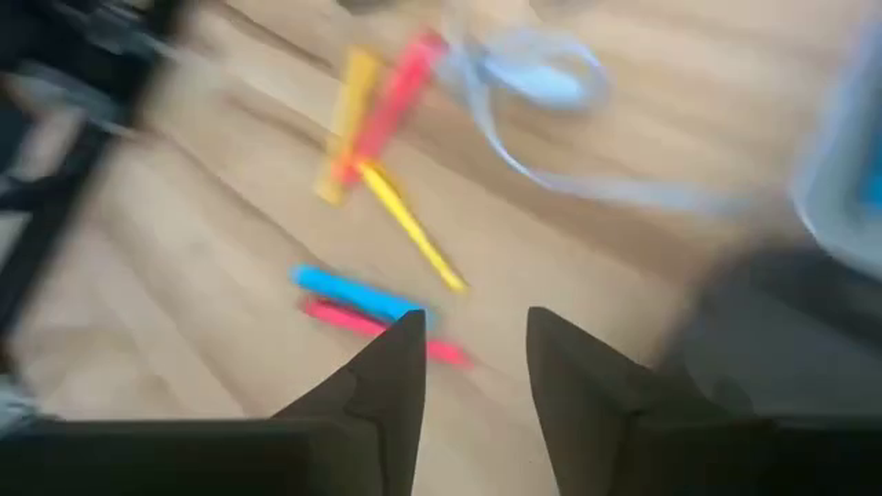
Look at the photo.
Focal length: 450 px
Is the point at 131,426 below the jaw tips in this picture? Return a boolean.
True
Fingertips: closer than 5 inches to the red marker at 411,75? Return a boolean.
False
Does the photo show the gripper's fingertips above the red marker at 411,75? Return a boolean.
False
